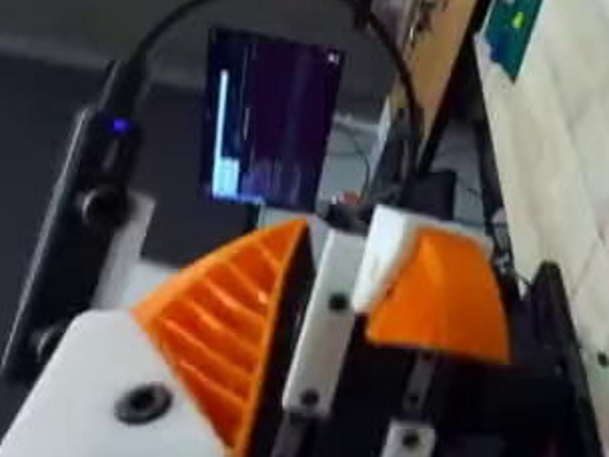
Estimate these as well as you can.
How far does the spot at pixel (601, 395) lie from the point of view of this shot, in centimeters? Return JSON.
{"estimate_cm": 42.9}
Between the spot at pixel (601, 395) and the spot at pixel (235, 75), how far is it, in centimeters? Return JSON.
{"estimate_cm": 191.3}
From where this photo was taken, how far away is the spot at pixel (571, 19), in centimeters? Return JSON.
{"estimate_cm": 58.6}
Is it the spot at pixel (257, 167) or the spot at pixel (283, 7) that's farther from the camera? Return JSON.
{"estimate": "spot at pixel (283, 7)"}
Need depth of the spot at pixel (461, 245) from the camera. Measure in centimeters. Return JSON.
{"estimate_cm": 22.7}
Depth to the spot at pixel (235, 75), please. Measure in centimeters. Return JSON.
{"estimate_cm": 221.9}
Distance of the spot at pixel (429, 205) from the lens, in centimeters? Return JSON.
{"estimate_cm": 93.4}
